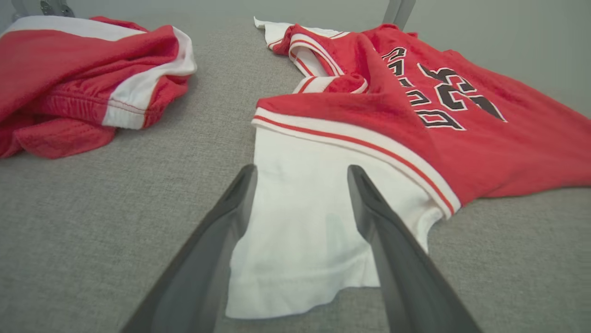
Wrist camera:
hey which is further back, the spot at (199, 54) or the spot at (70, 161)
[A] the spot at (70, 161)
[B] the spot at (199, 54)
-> [B] the spot at (199, 54)
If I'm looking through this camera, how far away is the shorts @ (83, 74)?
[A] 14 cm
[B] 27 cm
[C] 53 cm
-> [A] 14 cm
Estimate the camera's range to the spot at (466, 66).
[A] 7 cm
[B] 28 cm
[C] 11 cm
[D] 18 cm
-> [B] 28 cm
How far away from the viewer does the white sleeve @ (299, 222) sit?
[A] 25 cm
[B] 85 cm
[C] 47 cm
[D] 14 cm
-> [D] 14 cm
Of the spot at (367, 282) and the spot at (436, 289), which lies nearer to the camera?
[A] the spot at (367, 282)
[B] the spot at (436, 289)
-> [B] the spot at (436, 289)
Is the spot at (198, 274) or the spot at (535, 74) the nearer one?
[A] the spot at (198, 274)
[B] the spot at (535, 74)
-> [A] the spot at (198, 274)
